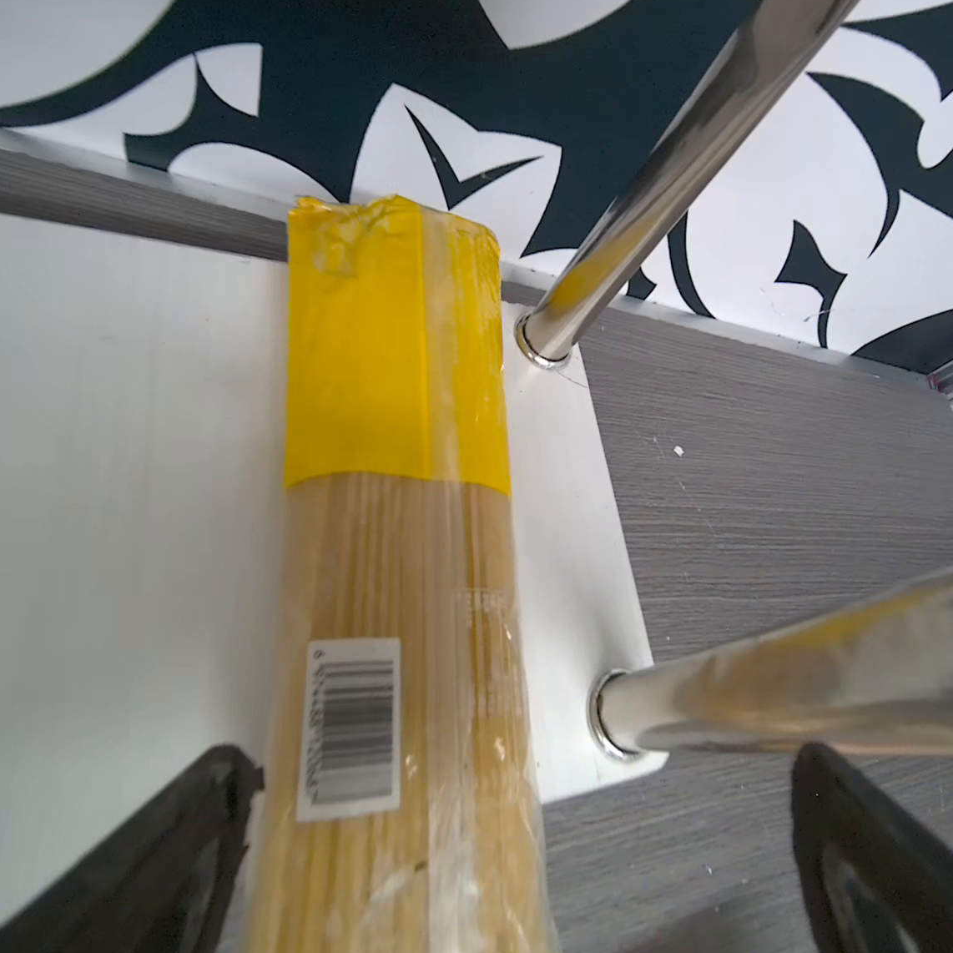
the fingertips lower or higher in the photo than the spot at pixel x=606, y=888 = higher
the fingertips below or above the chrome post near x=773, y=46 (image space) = below
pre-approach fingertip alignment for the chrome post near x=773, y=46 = right 3.0 inches and up 4.6 inches
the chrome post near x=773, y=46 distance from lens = 6.3 inches
